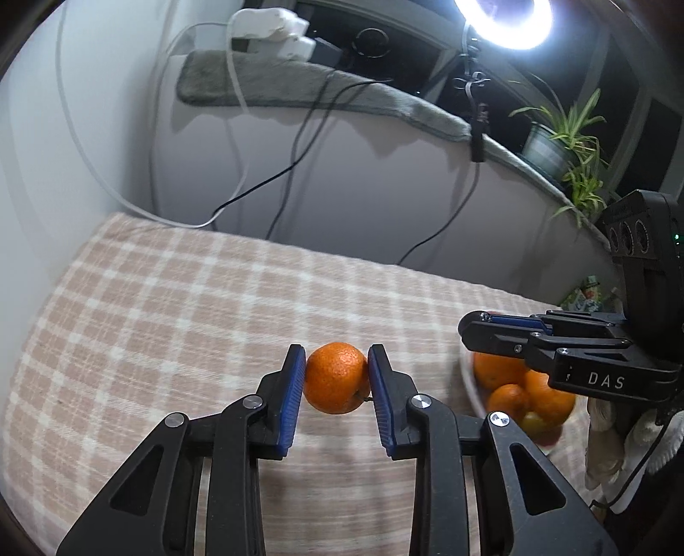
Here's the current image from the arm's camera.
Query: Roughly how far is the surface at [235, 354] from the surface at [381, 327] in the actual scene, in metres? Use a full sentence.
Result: The surface at [235, 354] and the surface at [381, 327] are 0.136 metres apart.
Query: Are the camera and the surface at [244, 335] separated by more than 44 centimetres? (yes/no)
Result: No.
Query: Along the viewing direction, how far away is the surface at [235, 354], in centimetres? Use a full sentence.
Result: The camera is separated from the surface at [235, 354] by 18.3 centimetres.
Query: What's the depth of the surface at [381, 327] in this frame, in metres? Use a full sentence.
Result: The camera sees the surface at [381, 327] at a depth of 0.247 metres.
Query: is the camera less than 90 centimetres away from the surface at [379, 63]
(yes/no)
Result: Yes.
